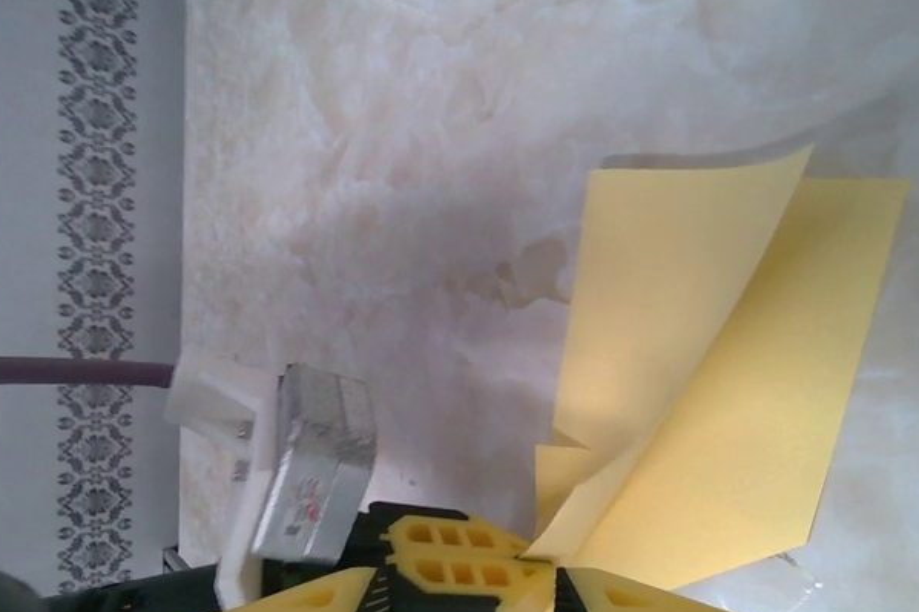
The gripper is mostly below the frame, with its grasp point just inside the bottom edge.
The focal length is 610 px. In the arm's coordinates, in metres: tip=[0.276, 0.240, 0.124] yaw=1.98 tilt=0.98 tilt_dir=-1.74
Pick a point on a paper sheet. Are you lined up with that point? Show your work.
Paper sheet: pixel (721, 493)
Where the gripper would land if lowered vertically: (797, 499)
Error right in the picture ≈ -0.022 m
Error up in the picture ≈ -0.001 m
Picture right, in the arm's axes = (cos(yaw), sin(yaw)) = (cos(1.98), sin(1.98)) = (-0.398, 0.917)
Picture up, in the arm's axes = (-sin(yaw), cos(yaw)) = (-0.917, -0.398)
Move = error right * picture right + error up * picture up = -0.022 * (-0.398, 0.917) + (-0.001) * (-0.917, -0.398) = (0.010, -0.020) m
New position = tip + move = (0.276, 0.240) + (0.010, -0.020) = (0.286, 0.220) m
Distance to move = sqrt(0.010^2 + (-0.020)^2) = 0.022 m
Lined up (within 0.02 m)? 0.022 >= 0.02, so no
